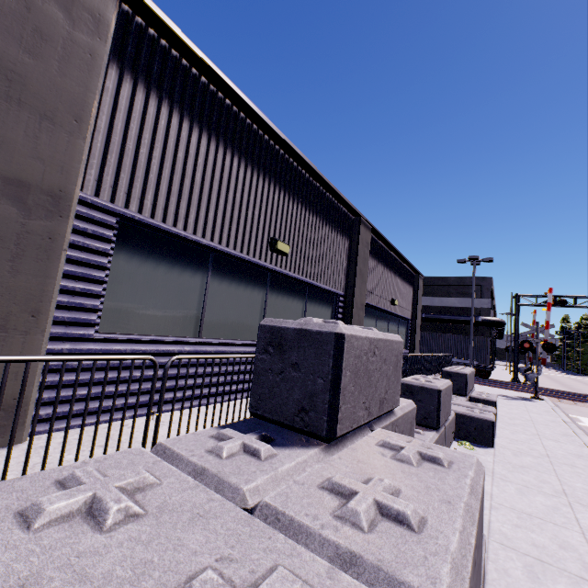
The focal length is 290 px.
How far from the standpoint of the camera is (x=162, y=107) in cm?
398

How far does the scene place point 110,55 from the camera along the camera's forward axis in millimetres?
3451

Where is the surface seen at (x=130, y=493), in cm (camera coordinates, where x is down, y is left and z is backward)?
(100, 82, -148)

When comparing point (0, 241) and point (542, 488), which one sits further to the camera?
point (542, 488)

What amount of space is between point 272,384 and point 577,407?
26571 mm

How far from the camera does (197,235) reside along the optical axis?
4.47 meters

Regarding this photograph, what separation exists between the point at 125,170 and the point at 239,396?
390cm

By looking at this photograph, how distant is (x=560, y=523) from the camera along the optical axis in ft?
16.5

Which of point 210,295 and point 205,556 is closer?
point 205,556

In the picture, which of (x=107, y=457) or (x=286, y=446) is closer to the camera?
(x=107, y=457)

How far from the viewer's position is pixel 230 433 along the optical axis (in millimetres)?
2307

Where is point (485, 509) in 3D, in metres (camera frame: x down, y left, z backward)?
(3.80, -3.38, -5.18)

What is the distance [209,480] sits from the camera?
1.76m

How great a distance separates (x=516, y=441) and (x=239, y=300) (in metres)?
10.3

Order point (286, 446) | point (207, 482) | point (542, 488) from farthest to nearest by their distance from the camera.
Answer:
point (542, 488), point (286, 446), point (207, 482)

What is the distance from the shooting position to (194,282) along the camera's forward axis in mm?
4598

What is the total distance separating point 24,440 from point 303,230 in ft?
18.7

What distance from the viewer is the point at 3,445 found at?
8.59 feet

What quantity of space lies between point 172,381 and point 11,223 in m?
2.57

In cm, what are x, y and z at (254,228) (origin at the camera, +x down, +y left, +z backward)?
(-123, 73, -551)

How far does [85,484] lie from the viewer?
1.43 meters

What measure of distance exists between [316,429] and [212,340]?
2.82 m

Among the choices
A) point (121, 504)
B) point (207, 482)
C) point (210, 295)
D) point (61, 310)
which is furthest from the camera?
point (210, 295)
